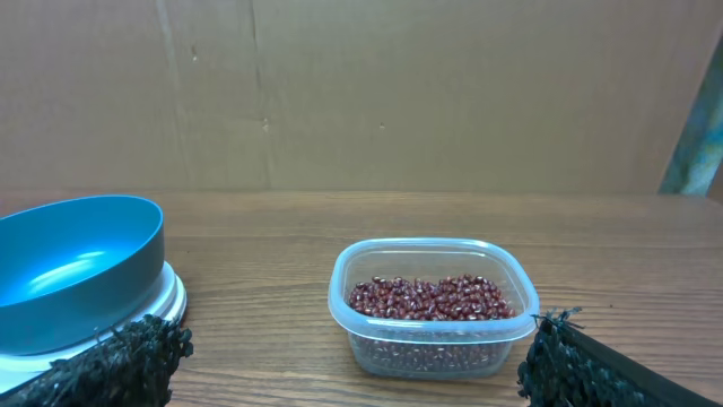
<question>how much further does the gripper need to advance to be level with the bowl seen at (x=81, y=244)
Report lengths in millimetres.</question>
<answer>246 millimetres along the approach axis.</answer>
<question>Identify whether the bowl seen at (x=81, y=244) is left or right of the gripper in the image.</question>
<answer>Hmm, left.</answer>
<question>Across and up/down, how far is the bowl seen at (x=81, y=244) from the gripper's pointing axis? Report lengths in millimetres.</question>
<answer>Move the gripper 284 millimetres left and 123 millimetres down.</answer>
